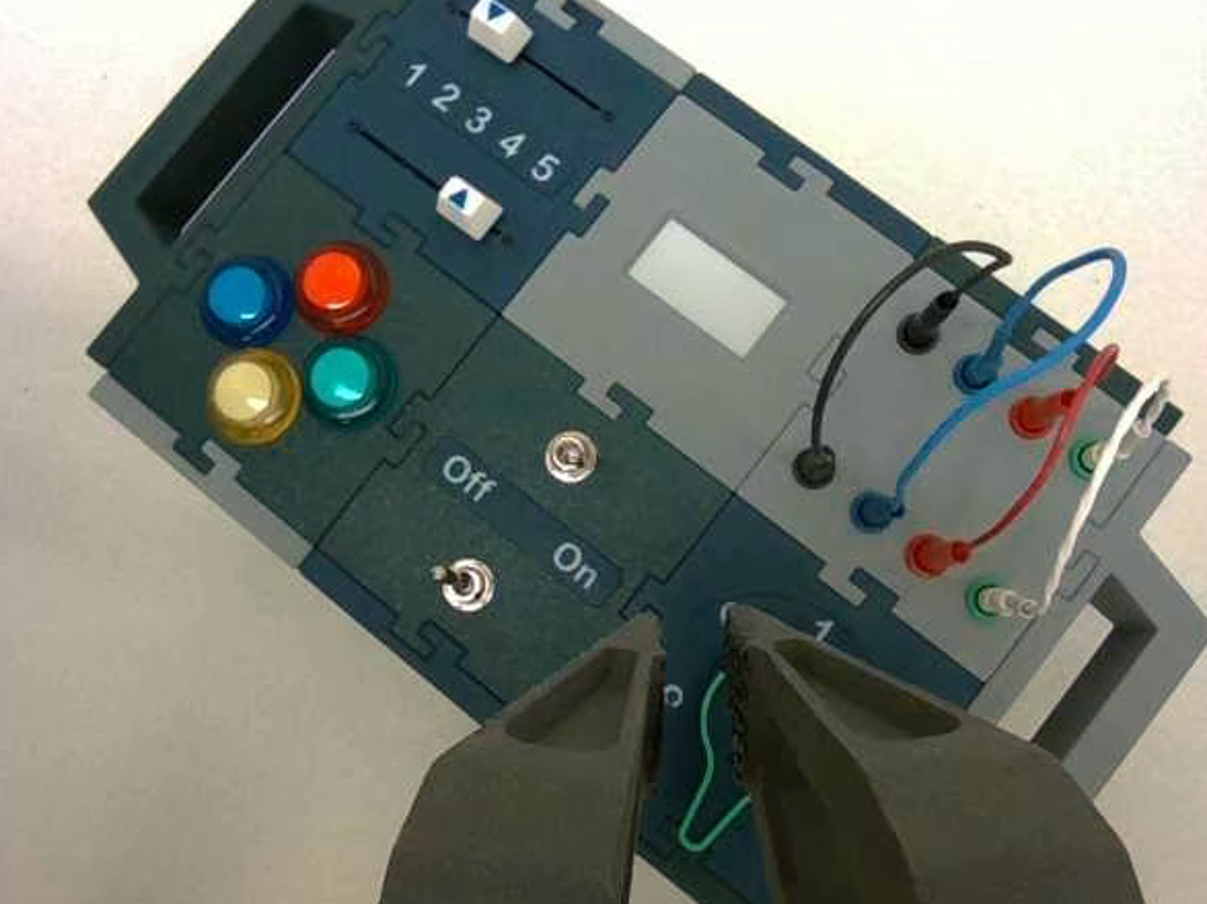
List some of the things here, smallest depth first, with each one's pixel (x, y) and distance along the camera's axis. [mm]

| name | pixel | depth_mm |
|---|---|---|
| blue cable | [872, 510] | 281 |
| black cable | [815, 465] | 281 |

